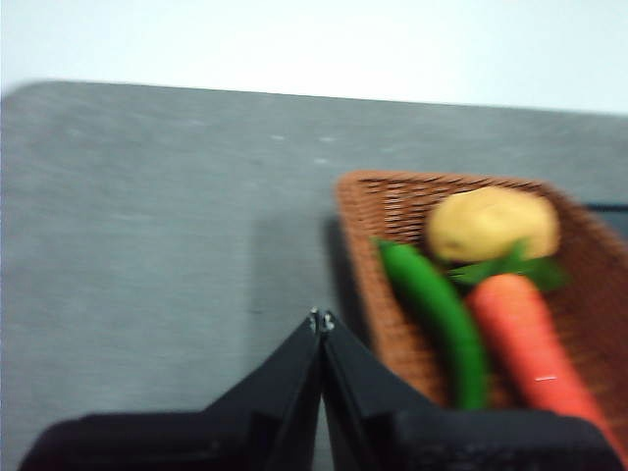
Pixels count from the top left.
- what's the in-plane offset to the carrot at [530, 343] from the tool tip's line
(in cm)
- Right: 11.7 cm, down: 7.3 cm.
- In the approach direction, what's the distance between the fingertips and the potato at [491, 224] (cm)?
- 18.5 cm.
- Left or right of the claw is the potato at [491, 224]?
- Right.
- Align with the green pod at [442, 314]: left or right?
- Right.
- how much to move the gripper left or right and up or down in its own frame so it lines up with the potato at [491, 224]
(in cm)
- Right: 12.1 cm, down: 3.1 cm.
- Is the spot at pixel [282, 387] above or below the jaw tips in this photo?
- Below.
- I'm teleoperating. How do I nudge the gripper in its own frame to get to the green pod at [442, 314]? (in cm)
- Right: 7.2 cm, down: 6.5 cm, forward: 11.8 cm.
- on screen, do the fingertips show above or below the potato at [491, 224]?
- Below.
